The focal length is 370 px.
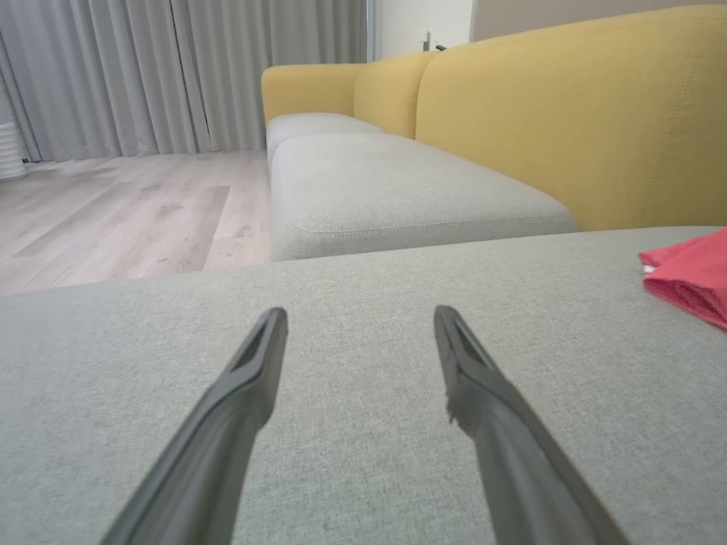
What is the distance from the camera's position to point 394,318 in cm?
27.1

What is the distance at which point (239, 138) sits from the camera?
3.347 m

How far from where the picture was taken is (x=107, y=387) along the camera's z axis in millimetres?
214

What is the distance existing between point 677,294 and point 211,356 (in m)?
0.357

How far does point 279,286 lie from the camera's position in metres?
0.327

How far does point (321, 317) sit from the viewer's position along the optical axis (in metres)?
0.276

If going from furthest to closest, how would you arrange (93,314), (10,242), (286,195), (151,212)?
(151,212) → (10,242) → (286,195) → (93,314)

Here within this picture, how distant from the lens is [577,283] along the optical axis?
12.46 inches

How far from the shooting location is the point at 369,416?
192mm

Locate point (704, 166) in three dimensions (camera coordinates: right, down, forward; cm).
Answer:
(56.9, -17.8, 60.7)

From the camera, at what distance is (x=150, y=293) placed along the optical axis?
1.074ft

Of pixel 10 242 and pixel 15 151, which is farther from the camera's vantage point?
pixel 15 151

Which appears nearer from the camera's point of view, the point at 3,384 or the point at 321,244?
the point at 3,384

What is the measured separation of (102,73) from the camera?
291.1cm

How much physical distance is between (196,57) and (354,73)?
145.2 centimetres

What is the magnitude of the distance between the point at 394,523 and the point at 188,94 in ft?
12.107

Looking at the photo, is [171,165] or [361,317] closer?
[361,317]

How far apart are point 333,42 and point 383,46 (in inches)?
24.75

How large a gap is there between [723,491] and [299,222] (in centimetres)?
56.9

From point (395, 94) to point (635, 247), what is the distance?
156.2 cm

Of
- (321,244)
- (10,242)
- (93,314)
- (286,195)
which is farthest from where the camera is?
(10,242)

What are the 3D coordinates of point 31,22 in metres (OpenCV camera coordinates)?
(-2.494, -1.889, 2.653)

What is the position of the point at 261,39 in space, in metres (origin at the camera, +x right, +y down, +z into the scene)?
(-0.843, -1.930, 3.080)
